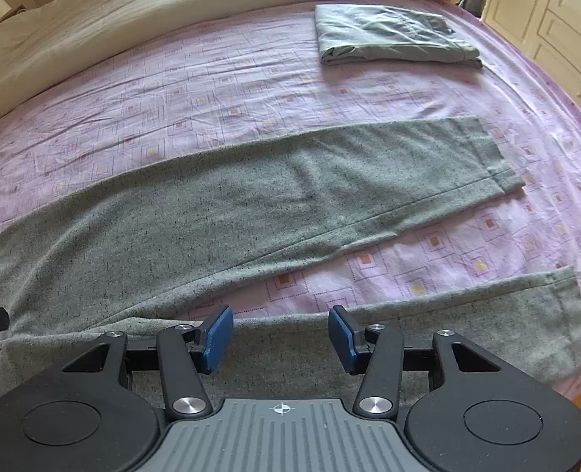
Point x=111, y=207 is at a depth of 13 in.
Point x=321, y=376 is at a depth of 10 in.
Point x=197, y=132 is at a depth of 16 in.
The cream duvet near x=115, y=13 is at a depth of 22 in.
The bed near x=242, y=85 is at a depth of 17 in.
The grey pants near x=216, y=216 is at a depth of 13 in.
